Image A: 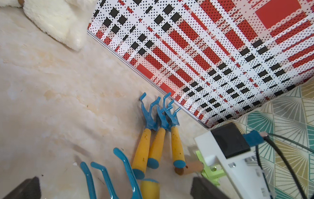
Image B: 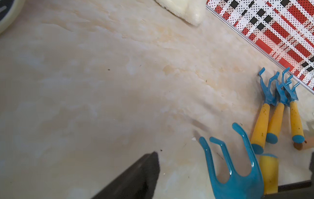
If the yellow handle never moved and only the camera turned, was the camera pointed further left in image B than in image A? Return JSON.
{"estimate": "yes"}
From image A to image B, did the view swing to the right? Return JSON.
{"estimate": "no"}
